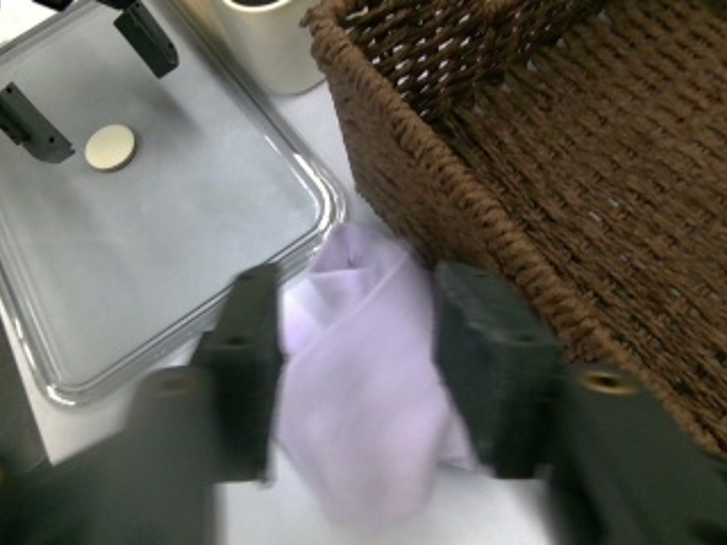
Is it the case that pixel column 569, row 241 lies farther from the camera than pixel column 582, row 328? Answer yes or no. Yes
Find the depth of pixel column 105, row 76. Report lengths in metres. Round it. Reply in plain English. The camera sees pixel column 105, row 76 at a depth of 0.34 metres.
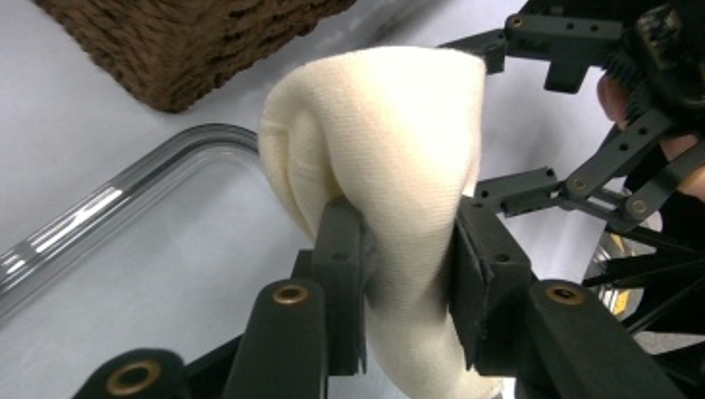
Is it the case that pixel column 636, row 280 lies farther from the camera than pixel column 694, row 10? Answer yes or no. Yes
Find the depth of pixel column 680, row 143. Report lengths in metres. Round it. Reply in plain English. The camera sees pixel column 680, row 143 at a depth of 0.16 metres.
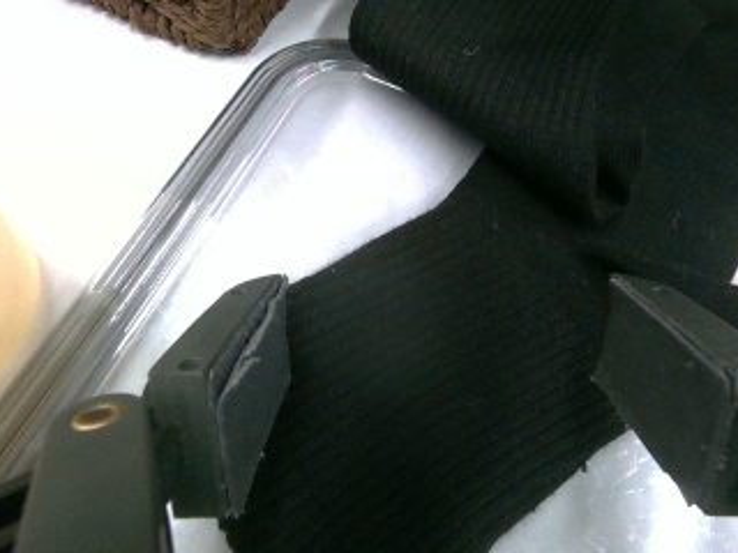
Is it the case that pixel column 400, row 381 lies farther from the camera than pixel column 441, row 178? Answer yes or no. No
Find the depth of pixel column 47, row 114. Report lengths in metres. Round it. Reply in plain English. The camera sees pixel column 47, row 114 at a depth of 0.14 metres.
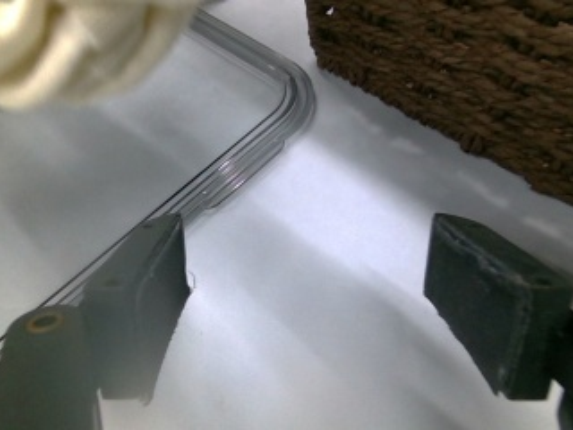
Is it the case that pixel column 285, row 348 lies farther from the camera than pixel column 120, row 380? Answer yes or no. Yes
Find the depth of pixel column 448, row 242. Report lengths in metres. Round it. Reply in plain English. The camera sees pixel column 448, row 242 at a depth of 0.09 metres.
